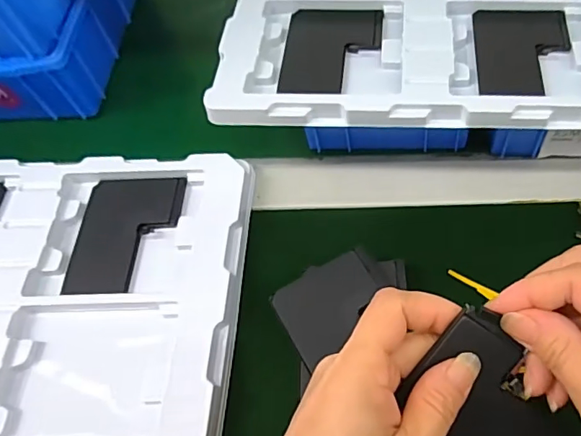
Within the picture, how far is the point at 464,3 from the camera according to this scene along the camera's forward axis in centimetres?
35.0

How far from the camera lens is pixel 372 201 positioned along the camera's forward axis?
362 millimetres

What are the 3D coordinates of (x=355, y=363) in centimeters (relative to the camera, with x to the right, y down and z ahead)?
(2.6, 5.8, 19.5)

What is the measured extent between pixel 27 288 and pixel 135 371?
93mm

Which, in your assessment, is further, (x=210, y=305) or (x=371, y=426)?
(x=210, y=305)

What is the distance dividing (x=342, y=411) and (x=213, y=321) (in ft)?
0.460

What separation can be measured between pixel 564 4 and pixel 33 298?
40.6cm

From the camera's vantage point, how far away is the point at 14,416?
0.315m

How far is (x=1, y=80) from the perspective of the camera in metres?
0.422

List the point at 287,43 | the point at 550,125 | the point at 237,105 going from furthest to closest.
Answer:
the point at 287,43
the point at 237,105
the point at 550,125

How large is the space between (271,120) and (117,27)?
9.11 inches

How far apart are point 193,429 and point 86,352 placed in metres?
0.091

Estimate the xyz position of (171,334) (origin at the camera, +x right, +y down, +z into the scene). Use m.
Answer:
(-0.067, 0.070, 0.317)

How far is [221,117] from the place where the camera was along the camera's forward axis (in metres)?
0.336

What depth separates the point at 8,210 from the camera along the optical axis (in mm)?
391

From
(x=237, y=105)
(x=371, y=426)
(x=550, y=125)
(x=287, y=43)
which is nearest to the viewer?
(x=371, y=426)

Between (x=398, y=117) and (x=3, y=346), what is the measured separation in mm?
272

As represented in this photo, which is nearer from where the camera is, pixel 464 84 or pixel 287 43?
pixel 464 84

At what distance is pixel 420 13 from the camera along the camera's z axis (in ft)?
1.135

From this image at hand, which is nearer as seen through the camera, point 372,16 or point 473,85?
point 473,85

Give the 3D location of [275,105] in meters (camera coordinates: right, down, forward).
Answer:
(-0.006, -0.069, 0.323)

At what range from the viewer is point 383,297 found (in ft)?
0.688

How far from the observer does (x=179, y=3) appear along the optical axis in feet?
1.787
